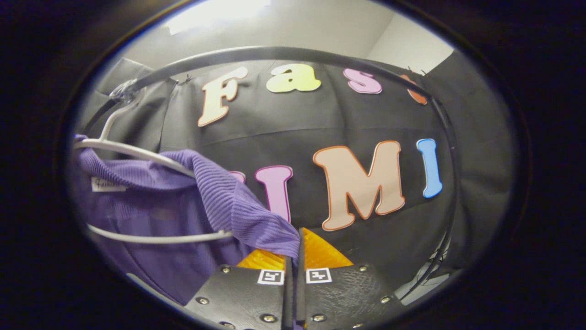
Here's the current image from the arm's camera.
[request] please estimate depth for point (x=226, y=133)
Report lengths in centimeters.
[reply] 49.3 centimeters
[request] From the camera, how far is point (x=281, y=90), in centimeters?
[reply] 53.1 centimeters
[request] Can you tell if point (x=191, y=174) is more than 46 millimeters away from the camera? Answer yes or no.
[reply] Yes
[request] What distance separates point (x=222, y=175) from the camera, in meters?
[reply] 0.115 meters
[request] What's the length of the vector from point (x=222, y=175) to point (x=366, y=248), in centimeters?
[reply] 54.6 centimeters
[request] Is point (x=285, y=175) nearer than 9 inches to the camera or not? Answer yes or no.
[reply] No
